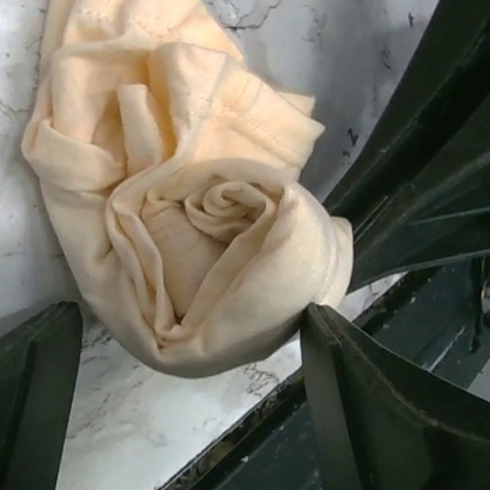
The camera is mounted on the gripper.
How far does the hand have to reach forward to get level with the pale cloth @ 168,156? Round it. 3 cm
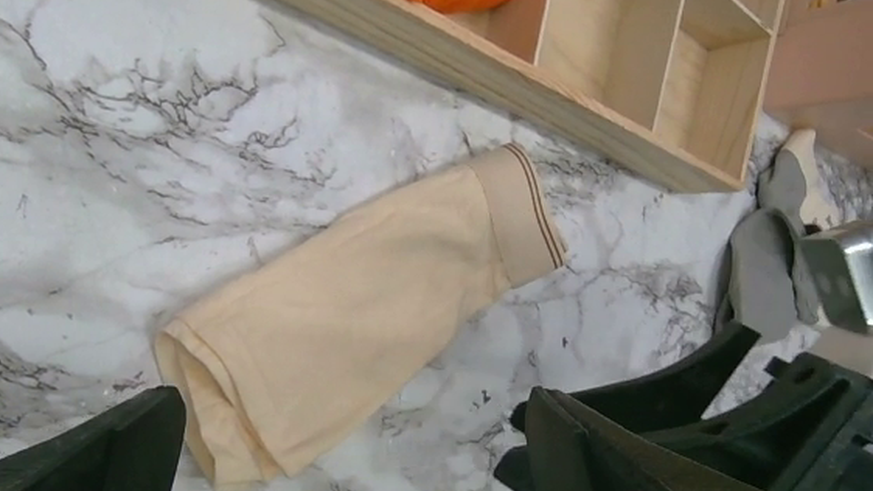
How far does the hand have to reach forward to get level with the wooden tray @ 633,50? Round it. 31 cm
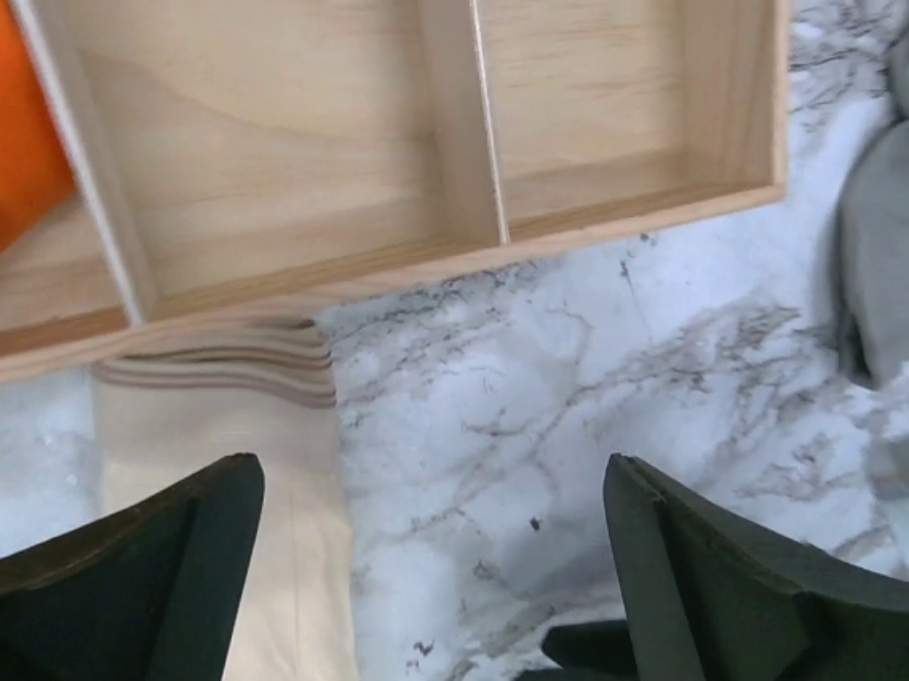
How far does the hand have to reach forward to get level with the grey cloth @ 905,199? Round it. 18 cm
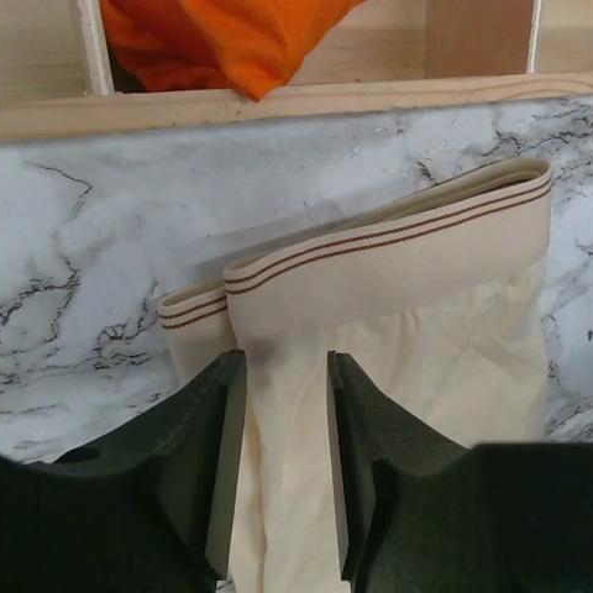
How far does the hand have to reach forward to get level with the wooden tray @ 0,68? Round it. 4 cm
